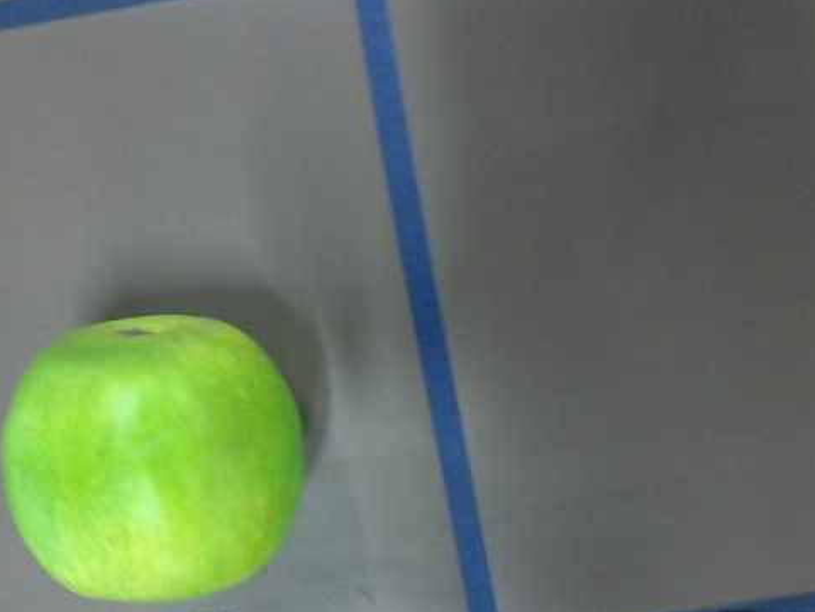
Looking at the picture, what's the actual width of the green apple at 151,458?
roughly 81 millimeters

Tell me the distance from the viewpoint to the green apple at 151,458.
Around 206 millimeters.

